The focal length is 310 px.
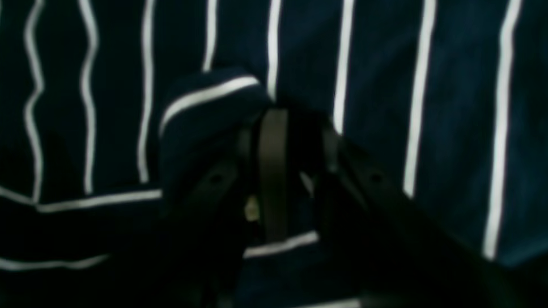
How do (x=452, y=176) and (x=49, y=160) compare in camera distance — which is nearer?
(x=452, y=176)

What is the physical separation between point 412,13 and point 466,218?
7.7 centimetres

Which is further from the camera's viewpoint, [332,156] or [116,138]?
[116,138]

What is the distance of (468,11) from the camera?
0.10 m

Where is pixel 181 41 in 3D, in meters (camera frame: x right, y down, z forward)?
(-0.038, -0.046, 0.130)

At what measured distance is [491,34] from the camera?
4.02 inches

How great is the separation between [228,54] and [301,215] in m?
0.07

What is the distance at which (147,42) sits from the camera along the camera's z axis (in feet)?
0.43

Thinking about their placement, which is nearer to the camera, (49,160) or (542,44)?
(542,44)

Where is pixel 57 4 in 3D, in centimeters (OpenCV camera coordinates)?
(-9.2, -6.4, 13.8)

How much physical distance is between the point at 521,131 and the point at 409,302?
3.29 inches

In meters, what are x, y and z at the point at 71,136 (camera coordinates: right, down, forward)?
(-0.090, -0.008, 0.146)

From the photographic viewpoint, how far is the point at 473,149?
106 millimetres

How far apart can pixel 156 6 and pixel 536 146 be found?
15.4 centimetres

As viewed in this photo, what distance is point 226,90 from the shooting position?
0.363 feet

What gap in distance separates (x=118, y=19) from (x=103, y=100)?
0.04 metres

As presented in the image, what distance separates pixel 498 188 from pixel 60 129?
0.596 ft

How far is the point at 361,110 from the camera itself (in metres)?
0.12

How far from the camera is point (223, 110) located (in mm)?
110

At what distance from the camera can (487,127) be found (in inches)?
4.10

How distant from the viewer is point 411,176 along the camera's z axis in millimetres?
112
